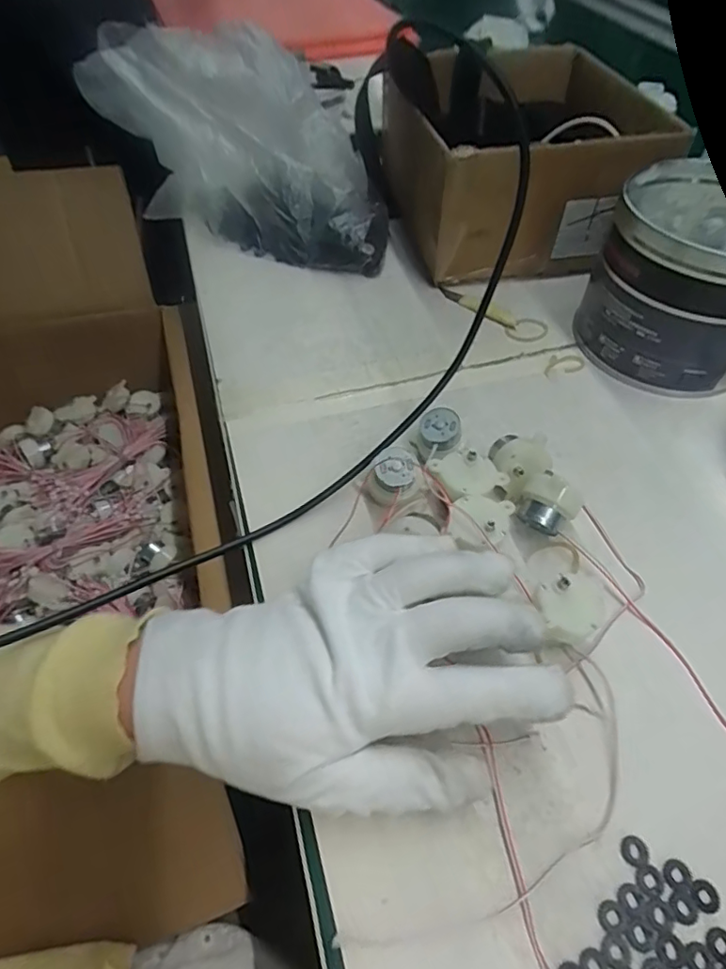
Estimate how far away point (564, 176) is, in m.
0.423
